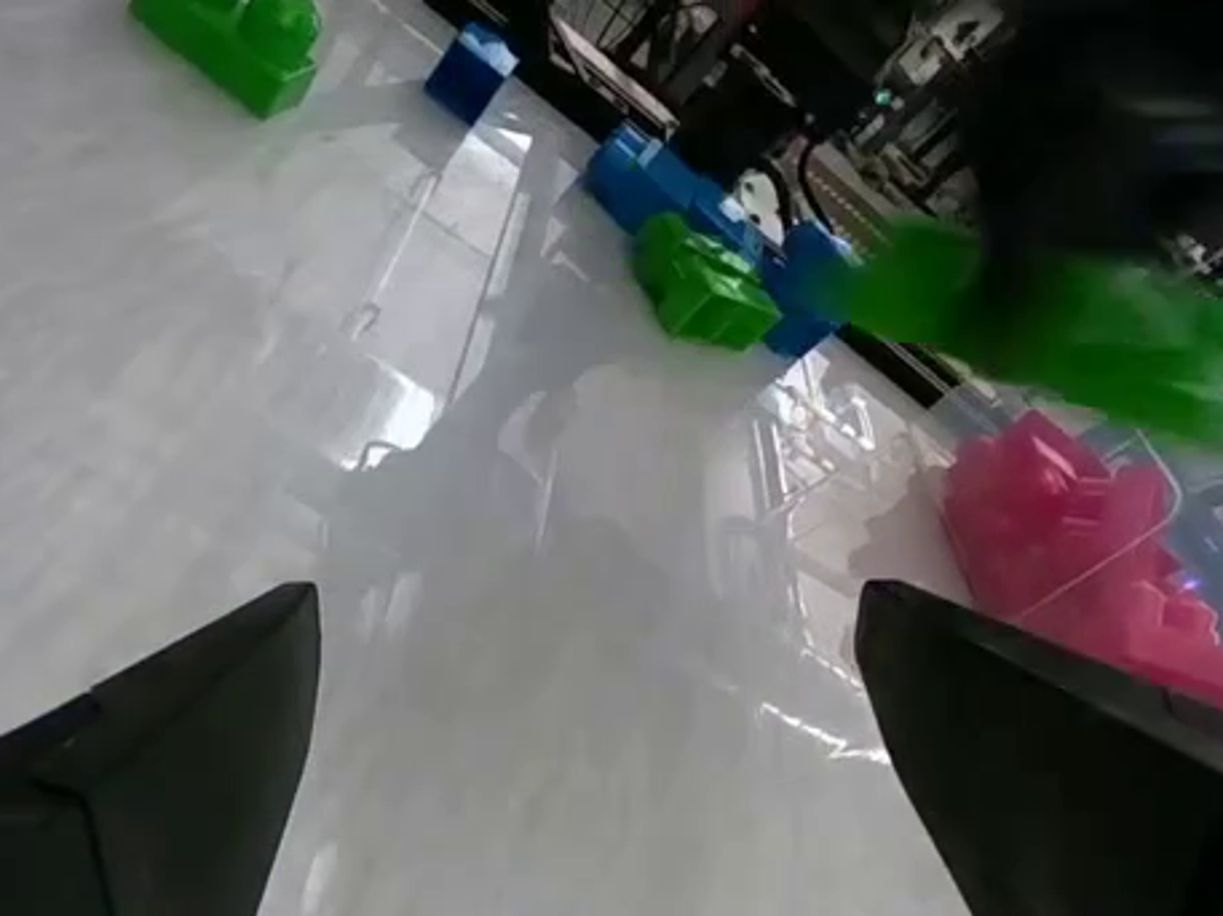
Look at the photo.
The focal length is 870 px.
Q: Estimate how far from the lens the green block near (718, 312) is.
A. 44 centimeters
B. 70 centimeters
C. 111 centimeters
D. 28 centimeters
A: A. 44 centimeters
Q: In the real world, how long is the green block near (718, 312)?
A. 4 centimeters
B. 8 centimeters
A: B. 8 centimeters
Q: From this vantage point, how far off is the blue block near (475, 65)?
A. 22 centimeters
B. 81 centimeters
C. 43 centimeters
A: C. 43 centimeters
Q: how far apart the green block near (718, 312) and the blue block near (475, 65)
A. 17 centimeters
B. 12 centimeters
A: A. 17 centimeters
